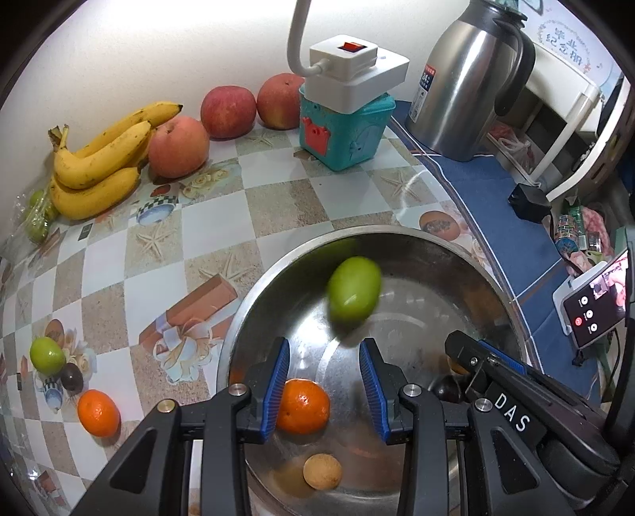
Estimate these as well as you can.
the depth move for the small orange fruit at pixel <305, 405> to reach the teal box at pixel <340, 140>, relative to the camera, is farther
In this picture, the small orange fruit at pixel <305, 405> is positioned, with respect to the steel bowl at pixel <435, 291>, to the left.
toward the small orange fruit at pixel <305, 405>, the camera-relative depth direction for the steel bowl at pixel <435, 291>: closer
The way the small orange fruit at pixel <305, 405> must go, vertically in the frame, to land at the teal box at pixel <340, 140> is up.
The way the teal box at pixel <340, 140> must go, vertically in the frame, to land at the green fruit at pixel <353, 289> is down.
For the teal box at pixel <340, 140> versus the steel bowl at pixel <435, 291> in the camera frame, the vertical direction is up.
